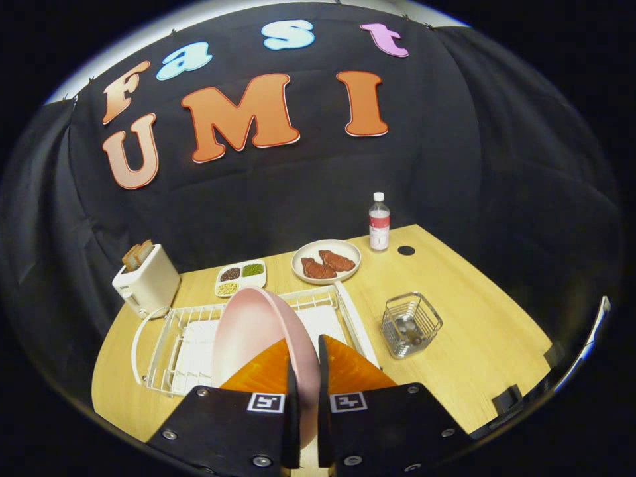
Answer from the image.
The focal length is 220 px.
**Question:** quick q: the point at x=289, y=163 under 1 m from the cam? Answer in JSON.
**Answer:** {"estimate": true}

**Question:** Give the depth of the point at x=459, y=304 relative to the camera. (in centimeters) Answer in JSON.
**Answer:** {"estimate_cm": 37.7}

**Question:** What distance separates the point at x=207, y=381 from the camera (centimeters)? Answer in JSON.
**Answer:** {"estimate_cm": 27.6}

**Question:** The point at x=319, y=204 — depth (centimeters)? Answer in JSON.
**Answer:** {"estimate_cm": 71.8}

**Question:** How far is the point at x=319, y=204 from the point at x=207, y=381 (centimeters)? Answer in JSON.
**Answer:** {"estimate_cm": 65.4}

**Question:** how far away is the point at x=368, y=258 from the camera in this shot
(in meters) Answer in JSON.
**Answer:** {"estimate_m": 0.623}

